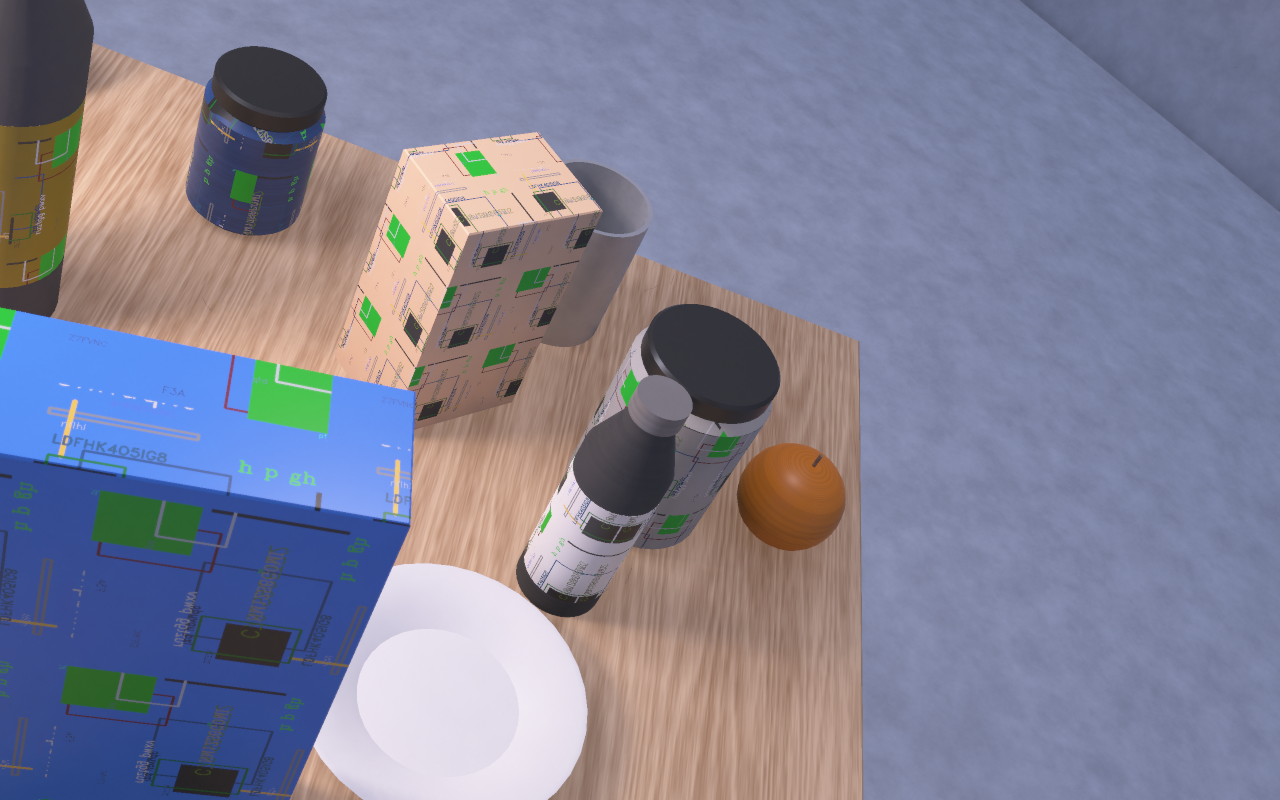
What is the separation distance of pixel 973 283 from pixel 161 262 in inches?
69.06

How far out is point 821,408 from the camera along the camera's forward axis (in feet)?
3.290

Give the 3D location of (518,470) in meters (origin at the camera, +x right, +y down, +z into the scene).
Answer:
(-0.074, 0.043, 0.853)

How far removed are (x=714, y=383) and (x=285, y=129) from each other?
306mm

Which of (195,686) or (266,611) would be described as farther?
(195,686)

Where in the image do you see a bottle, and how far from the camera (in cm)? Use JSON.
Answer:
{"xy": [604, 500], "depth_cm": 72.1}

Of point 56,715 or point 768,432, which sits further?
point 768,432

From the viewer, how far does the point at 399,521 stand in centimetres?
44.2

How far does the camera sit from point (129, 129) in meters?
0.923

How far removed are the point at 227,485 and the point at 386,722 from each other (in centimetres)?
30.6

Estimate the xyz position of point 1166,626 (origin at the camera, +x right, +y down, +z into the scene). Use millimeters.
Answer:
(742, 319, 1969)

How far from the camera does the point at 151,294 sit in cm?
83.5

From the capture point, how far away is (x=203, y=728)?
52.2 cm

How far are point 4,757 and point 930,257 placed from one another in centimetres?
203.2

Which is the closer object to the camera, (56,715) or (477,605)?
(56,715)

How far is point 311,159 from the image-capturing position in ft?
2.879

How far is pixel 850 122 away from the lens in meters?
2.590

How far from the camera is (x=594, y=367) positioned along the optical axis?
0.940 metres

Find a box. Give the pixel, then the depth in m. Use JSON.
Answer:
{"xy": [466, 272], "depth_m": 0.746}
